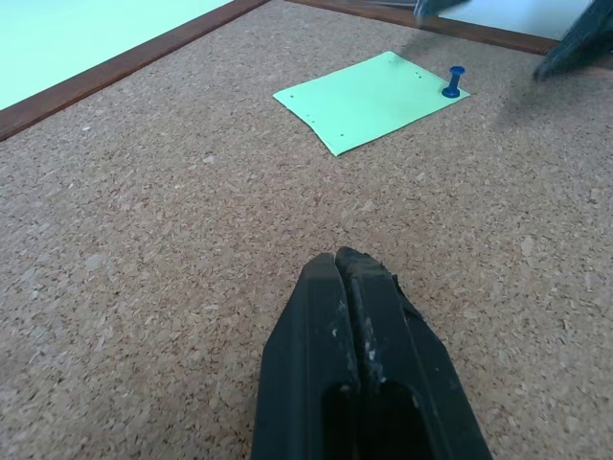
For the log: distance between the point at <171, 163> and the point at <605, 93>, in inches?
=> 7.6 in
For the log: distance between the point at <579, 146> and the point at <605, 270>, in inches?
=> 2.5 in
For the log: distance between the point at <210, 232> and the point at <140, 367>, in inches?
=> 1.7 in
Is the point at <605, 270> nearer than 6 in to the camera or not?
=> yes
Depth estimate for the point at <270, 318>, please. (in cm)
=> 9.8 cm
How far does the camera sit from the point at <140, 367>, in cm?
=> 8.9 cm
